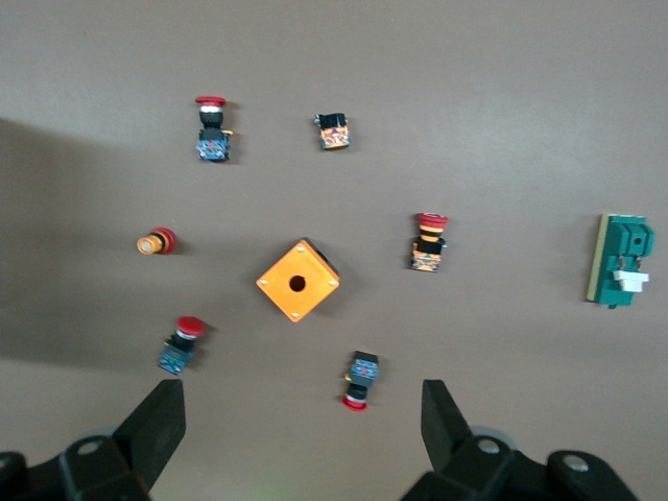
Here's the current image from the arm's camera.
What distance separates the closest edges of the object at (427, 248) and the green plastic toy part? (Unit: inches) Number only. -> 8
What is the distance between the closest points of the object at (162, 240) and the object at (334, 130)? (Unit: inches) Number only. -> 9
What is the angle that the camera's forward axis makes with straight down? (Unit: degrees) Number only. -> 10
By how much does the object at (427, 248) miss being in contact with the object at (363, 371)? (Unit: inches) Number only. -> 5
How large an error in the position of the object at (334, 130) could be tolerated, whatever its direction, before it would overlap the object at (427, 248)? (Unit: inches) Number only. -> 5
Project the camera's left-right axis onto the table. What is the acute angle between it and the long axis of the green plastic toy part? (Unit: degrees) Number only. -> 87
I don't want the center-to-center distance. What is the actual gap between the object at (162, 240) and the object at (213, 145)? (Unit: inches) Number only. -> 4
